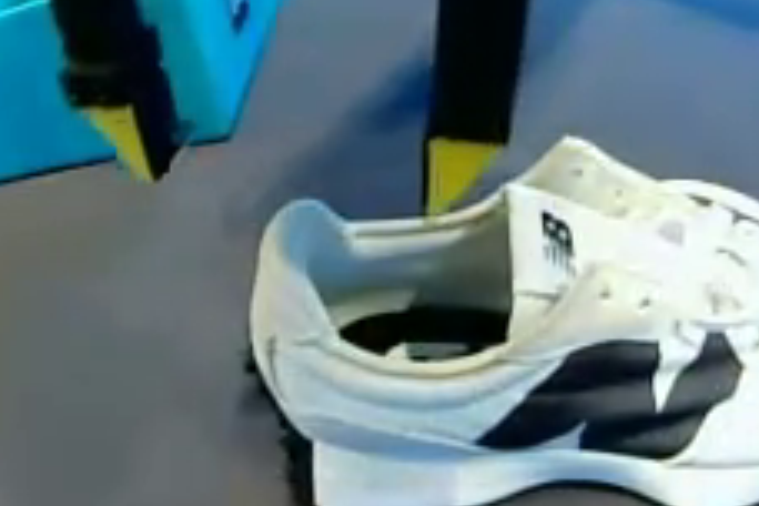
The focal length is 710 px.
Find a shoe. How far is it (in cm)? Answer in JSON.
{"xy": [610, 324], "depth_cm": 21.9}
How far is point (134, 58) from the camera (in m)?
0.17
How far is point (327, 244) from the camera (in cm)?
25.0
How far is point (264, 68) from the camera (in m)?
0.54
